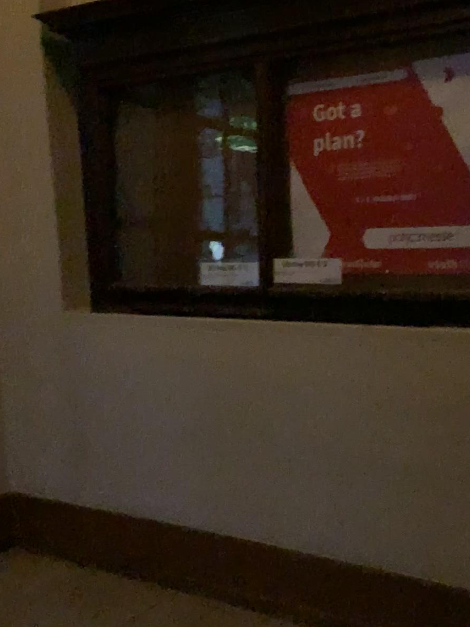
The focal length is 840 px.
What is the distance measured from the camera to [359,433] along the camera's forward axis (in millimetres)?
2555

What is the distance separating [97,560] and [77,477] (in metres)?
0.33

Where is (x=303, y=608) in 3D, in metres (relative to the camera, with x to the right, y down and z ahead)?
(0.22, 0.94, 2.71)

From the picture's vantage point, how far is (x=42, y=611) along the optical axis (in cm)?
288

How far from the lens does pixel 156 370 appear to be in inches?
119

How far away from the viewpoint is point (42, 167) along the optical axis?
3257mm

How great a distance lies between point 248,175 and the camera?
282cm

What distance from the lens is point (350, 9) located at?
7.98 ft

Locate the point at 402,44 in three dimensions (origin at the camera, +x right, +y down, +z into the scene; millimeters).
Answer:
(484, -776, 2382)

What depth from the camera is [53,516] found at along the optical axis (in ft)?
11.1

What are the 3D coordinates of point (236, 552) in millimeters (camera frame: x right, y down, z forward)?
(5, 813, 2885)

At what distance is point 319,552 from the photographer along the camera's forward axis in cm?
269

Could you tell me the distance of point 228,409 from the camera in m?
2.85
